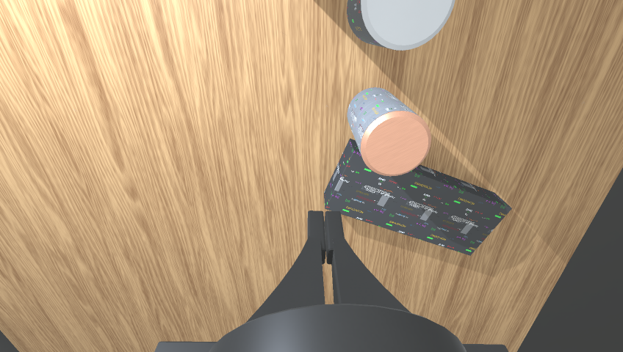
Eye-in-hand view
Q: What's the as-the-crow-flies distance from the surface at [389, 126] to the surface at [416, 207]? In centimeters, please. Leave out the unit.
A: 18
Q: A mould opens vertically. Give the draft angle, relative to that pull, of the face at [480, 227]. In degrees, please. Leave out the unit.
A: 90
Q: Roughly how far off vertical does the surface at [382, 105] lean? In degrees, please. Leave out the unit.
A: 0
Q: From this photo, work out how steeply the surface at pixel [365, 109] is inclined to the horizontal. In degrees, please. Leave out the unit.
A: 90
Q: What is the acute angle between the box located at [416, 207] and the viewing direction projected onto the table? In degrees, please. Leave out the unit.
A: 69
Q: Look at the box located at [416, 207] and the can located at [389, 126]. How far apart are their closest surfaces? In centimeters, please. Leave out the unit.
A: 1
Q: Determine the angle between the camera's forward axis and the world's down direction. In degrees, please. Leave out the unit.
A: 28
